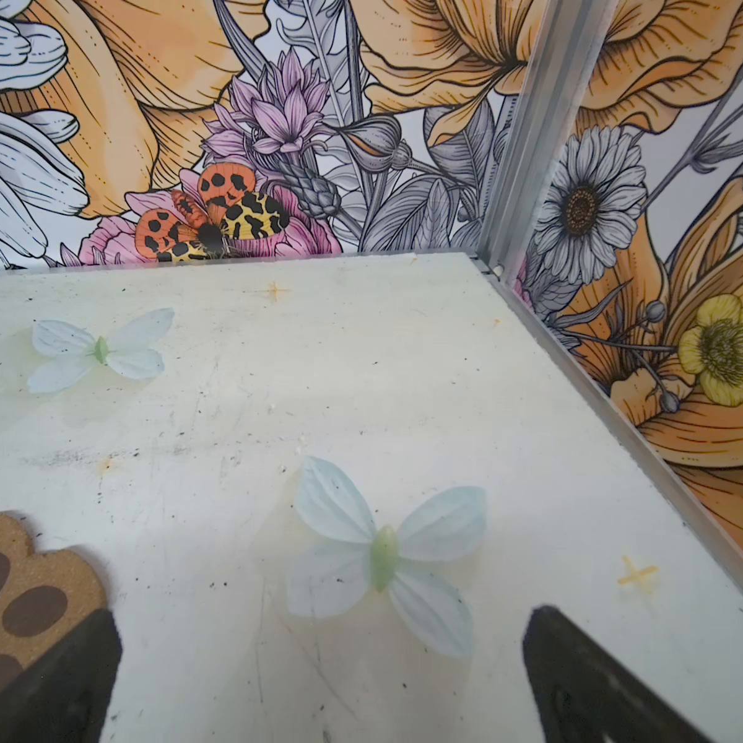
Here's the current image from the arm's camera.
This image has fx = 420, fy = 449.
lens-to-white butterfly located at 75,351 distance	0.306 meters
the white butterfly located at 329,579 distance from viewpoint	0.198 meters
